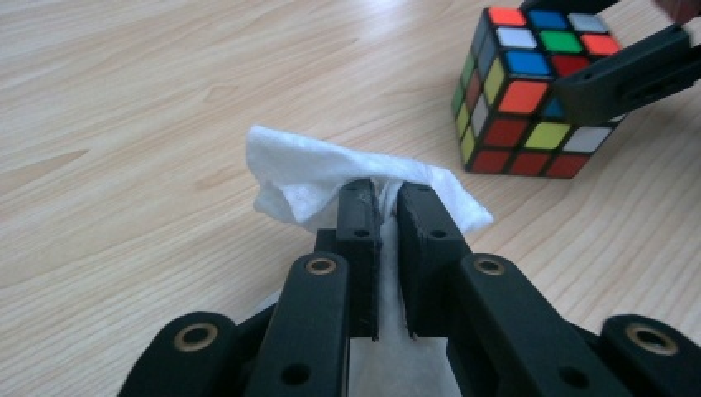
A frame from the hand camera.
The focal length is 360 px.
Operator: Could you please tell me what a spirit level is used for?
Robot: A spirit level is used to check whether a surface is perfectly horizontal or vertical.
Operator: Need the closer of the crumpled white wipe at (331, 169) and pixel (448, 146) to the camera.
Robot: Should be the crumpled white wipe at (331, 169).
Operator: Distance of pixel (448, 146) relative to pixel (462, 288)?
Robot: That's roughly 5.3 inches.
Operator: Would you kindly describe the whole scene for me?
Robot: A black two-fingered gripper is holding a piece of soft white material above a pale surface with a wood-grain look. Behind it, to the upper right, sits a puzzle cube with mixed-up coloured squares. Another dark gripper-like part reaches in from the right, close to the cube.
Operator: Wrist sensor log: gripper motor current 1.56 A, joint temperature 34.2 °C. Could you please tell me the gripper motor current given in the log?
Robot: 1.56 A
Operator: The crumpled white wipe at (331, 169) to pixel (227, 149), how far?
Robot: Around 4.0 inches, point to point.
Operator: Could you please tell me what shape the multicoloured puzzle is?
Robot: A cube.
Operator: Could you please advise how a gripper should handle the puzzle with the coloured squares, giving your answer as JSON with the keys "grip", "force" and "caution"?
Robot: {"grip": "hold it across two opposite faces", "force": "gentle but firm", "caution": "avoid twisting, as the layers may turn"}
